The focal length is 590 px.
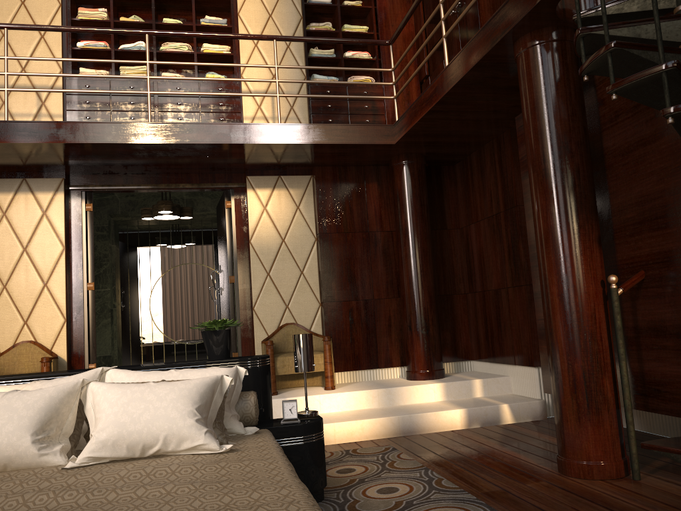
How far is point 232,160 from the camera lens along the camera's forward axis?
16.2 feet

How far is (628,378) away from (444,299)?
2707 mm

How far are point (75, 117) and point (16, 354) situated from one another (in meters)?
2.01

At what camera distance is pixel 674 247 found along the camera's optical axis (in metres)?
2.63

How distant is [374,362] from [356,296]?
1.97 ft

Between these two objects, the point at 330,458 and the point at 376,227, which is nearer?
the point at 330,458

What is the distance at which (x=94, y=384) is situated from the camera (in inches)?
85.4

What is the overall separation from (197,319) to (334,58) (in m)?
3.29

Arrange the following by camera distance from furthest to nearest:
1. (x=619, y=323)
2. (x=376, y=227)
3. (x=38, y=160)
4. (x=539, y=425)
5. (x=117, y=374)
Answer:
(x=376, y=227)
(x=38, y=160)
(x=539, y=425)
(x=619, y=323)
(x=117, y=374)

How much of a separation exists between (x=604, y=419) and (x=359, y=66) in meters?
4.27

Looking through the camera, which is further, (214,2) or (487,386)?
(214,2)

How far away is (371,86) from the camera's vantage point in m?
5.68

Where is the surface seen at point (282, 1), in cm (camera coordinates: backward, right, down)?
(-551, -54, -237)

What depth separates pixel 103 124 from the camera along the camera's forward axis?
4291 millimetres

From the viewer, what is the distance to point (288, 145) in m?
4.62

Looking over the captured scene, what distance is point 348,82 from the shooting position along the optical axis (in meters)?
4.80

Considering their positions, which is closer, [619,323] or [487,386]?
[619,323]

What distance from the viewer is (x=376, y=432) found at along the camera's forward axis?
399 centimetres

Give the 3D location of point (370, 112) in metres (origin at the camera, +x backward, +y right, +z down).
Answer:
(-5.64, 0.29, -1.36)

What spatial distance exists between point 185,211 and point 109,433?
13.7 feet

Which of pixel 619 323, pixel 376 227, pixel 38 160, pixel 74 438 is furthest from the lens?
pixel 376 227

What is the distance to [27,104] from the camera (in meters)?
4.89

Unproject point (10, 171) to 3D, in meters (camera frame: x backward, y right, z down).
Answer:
(-4.82, -2.70, -0.68)
